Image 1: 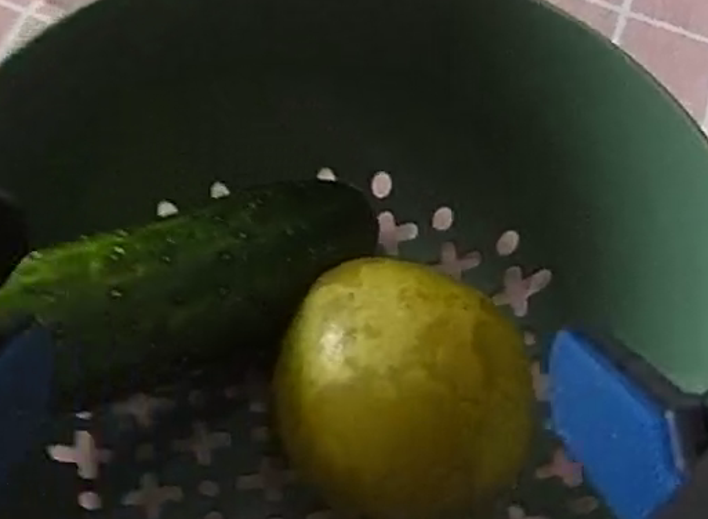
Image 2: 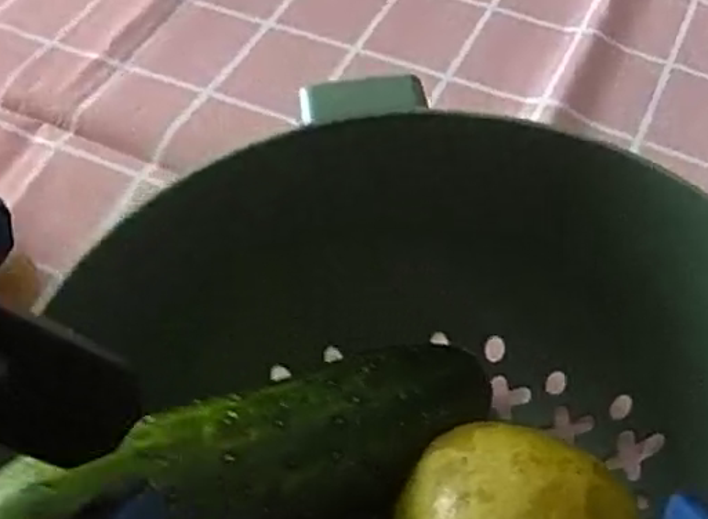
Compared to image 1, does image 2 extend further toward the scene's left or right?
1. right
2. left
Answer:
2
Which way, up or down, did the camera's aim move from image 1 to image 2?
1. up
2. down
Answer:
1
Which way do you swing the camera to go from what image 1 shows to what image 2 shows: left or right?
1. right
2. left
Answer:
2
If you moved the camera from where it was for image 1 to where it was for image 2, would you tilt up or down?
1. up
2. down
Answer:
1
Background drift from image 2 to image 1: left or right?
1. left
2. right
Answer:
1
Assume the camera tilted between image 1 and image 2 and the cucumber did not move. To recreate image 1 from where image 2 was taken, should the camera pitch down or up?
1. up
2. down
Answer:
2
